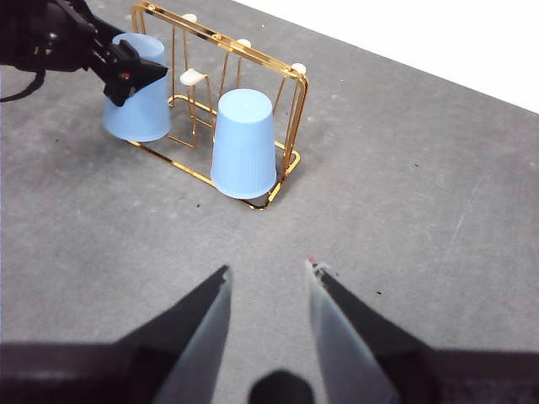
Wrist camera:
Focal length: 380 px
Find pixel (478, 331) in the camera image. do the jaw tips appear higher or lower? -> The jaw tips are higher in the camera image.
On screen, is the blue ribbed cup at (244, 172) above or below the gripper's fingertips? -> The blue ribbed cup at (244, 172) appears above the gripper's fingertips in the frame.
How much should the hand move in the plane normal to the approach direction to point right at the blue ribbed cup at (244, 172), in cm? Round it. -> It's 3 cm to the left and 5 cm down.
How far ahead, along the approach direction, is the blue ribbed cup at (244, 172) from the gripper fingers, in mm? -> I'd say 289 mm.
